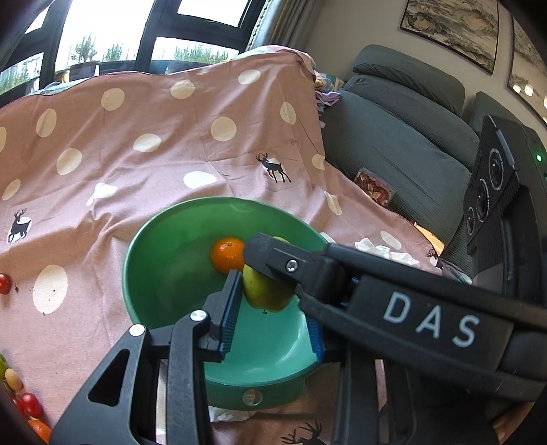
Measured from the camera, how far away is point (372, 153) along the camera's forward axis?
22.95 inches

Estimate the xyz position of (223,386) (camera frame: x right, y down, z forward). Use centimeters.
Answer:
(-2.9, 9.3, 9.1)

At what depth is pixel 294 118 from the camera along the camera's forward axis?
545mm

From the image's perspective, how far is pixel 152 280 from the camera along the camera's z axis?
0.180 metres

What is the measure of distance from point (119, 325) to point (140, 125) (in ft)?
1.483

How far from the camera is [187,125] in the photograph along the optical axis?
17.84 inches

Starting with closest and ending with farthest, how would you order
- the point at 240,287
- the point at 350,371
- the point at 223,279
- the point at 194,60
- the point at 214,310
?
the point at 350,371 < the point at 214,310 < the point at 240,287 < the point at 223,279 < the point at 194,60

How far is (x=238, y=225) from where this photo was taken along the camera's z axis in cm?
25.9

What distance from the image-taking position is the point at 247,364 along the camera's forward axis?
16.7 centimetres

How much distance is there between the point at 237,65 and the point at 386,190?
0.573 metres

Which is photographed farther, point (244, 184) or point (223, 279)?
point (244, 184)

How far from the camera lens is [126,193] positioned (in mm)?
282

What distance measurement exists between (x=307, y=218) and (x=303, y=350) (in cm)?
25.9

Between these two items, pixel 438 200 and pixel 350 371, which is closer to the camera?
pixel 350 371

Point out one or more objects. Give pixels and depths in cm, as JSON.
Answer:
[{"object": "snack packet", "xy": [375, 189], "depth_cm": 53.6}, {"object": "green bowl", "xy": [154, 274], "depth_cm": 18.5}, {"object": "grey sofa", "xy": [403, 137], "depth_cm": 57.5}, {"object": "orange", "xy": [226, 255], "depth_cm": 22.8}, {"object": "pear", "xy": [266, 291], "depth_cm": 10.3}]

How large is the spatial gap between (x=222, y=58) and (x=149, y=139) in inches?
44.21

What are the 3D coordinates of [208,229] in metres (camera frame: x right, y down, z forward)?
(-0.080, 0.007, 0.247)

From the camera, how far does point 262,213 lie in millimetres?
255
